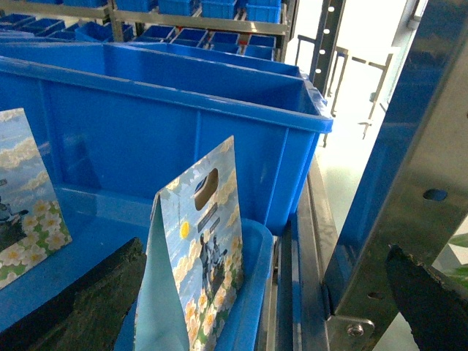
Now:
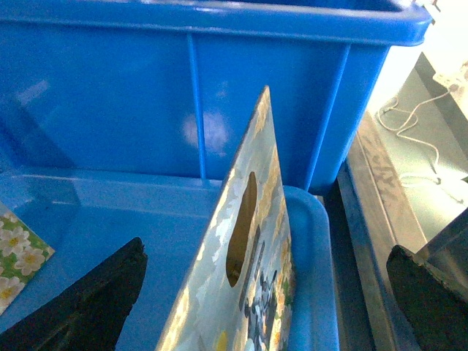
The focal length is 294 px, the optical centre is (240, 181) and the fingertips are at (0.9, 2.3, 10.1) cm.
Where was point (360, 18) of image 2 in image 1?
[293, 115]
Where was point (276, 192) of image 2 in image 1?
[232, 197]
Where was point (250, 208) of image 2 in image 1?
[212, 187]
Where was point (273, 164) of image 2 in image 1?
[232, 178]
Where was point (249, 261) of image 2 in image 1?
[206, 212]
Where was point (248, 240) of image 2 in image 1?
[209, 201]
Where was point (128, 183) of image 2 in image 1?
[137, 203]
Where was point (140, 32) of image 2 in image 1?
[170, 105]
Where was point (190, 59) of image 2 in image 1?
[197, 125]
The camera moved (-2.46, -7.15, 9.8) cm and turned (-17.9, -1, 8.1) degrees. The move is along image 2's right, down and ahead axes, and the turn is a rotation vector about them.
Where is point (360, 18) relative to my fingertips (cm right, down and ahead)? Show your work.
Same point in image 1: (293, 115)
Lens distortion: small
Corrected for the turn = (293, 115) rotated by (17.9, 1, -8.1) degrees = (288, -1)
Shift in x = 288 - 360 = -72 px
Pixels from centre = 288 - 240 = 48 px
Depth = (focal length * move right - pixels from centre * move ahead) / shift = (294 * (-2.46) - 48 * 9.8) / (-72) = (-723.24 - 470.4) / (-72) = -1193.64 / (-72) = 16.6 cm
Right of the camera ≈ 6.8 cm
Down from the camera ≈ -9.4 cm
Offset = (right, down, depth) - fingertips = (6.8, -9.4, 16.6) - (0.9, 2.3, 10.1) = (5.9, -11.7, 6.5) cm
Would the fingertips close on that exact spot? no
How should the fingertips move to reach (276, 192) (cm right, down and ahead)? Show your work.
Same point in image 1: (232, 197)
Lens distortion: small
Corrected for the turn = (232, 197) rotated by (17.9, 1, -8.1) degrees = (233, 104)
Shift in y = 104 - 192 = -88 px
Pixels from centre = 104 - 181 = -77 px
Depth = (focal length * move down - pixels from centre * move ahead) / shift = (294 * (-7.15) - (-77) * 9.8) / (-88) = (-2102.1 - (-754.6)) / (-88) = -1347.5 / (-88) = 15.3 cm
Right of the camera = (x - centre x) * depth / focal length = (276 - 240) * 15.3 / 294 = 1.9 cm
Down from the camera = (y - centre y) * depth / focal length = (192 - 181) * 15.3 / 294 = 0.6 cm
Offset = (right, down, depth) - fingertips = (1.9, 0.6, 15.3) - (0.9, 2.3, 10.1) = (1.0, -1.7, 5.2) cm
Would the fingertips close on that exact spot? no
